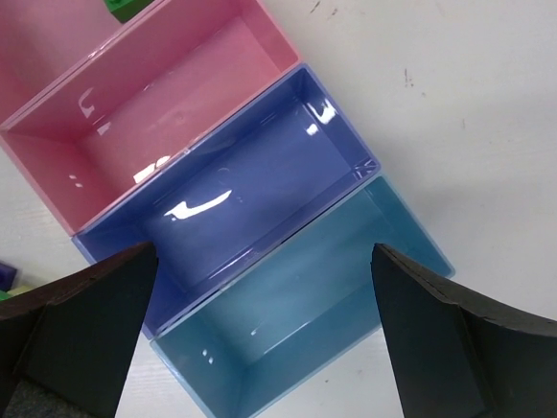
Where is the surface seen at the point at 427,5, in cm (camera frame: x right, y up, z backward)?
(11.0, 15.1, -27.5)

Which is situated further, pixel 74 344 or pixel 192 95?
pixel 192 95

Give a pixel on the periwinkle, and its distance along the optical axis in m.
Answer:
[240,193], 0.281 m

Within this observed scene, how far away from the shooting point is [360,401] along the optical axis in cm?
29.5

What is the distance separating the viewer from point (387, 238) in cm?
28.3

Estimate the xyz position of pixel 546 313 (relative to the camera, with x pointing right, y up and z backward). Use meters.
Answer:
(0.207, -0.080, -0.289)

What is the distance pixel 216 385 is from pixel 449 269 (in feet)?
0.535

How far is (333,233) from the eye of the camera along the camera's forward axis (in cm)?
28.3

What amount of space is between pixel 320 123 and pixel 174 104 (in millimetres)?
109

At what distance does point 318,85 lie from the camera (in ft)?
0.680

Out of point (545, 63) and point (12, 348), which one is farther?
point (545, 63)

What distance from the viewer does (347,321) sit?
24.9cm

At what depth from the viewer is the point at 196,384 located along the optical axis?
0.739 ft

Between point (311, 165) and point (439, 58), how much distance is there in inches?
4.92

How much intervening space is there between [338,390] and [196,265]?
14.8cm

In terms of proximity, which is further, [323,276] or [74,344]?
[323,276]

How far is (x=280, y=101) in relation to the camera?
24.6 cm

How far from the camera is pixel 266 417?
0.296 meters
